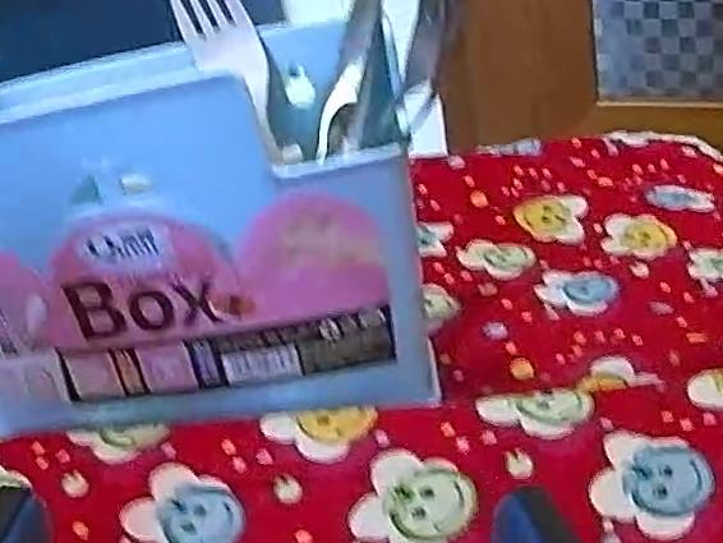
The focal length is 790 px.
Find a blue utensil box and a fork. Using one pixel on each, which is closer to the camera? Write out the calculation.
Blue utensil box: pixel (106, 235), depth: about 25.3 cm
Fork: pixel (212, 22), depth: about 27.9 cm
Comparison: 25.3 < 27.9
Closer: blue utensil box
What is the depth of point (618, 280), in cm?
33.5
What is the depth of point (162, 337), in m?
0.273
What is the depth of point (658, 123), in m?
1.256
